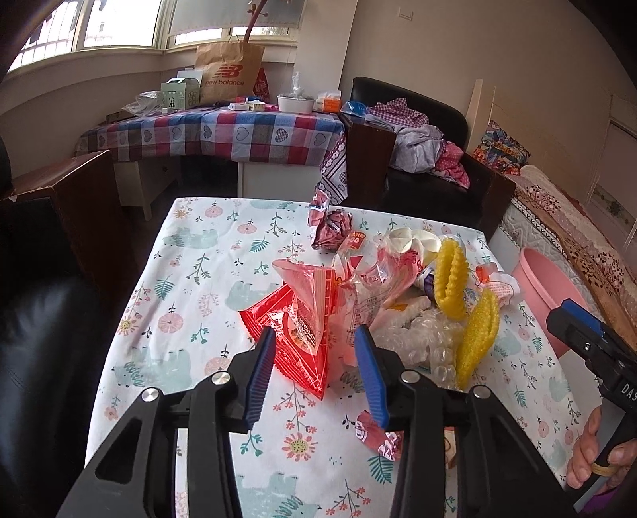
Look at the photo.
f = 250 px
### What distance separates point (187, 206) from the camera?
12 inches

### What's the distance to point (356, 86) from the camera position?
43 inches

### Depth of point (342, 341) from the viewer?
7 inches

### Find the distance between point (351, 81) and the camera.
46 inches

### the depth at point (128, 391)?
5 inches

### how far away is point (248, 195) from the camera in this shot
41 inches

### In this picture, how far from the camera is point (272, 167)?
37 inches

